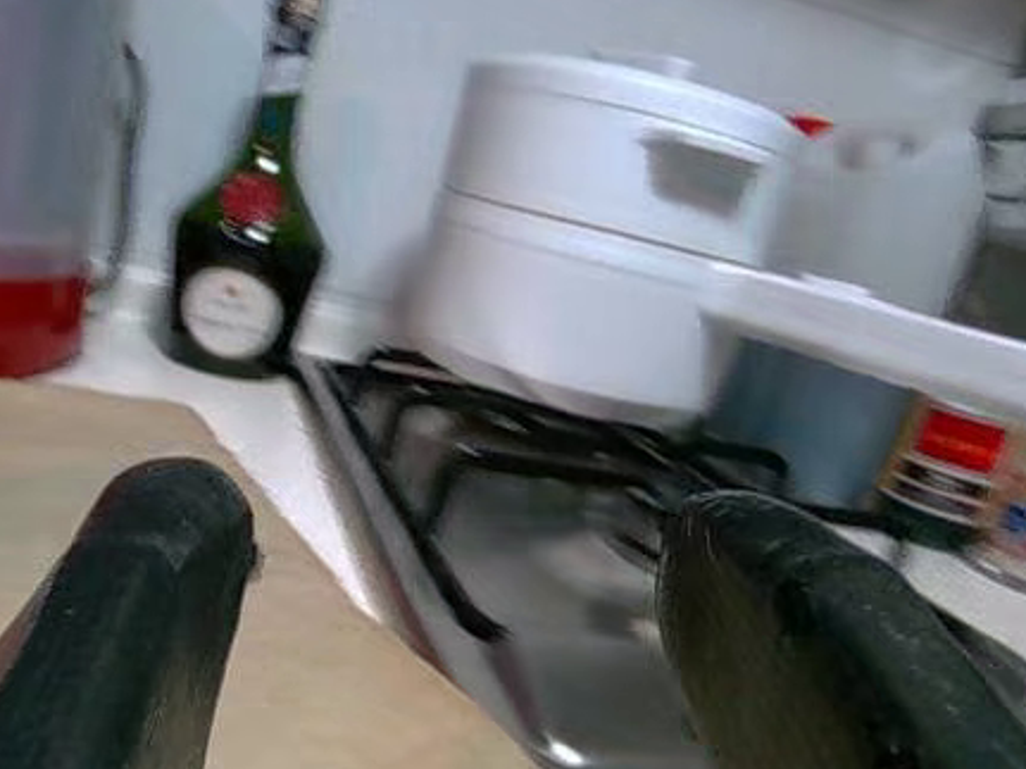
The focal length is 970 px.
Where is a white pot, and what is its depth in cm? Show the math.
Location: (643, 153)
Edge pixels: (461, 102), (785, 180)
Span in the image = sqrt((785 - 461)^2 + (180 - 102)^2) = 333 px
Actual span ≈ 17.9 cm
Depth = focal length * actual span / span in the image = 970 * 17.9 / 333 = 52.1 cm
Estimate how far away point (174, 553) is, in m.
0.077
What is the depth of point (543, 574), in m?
0.383
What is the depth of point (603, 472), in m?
0.419
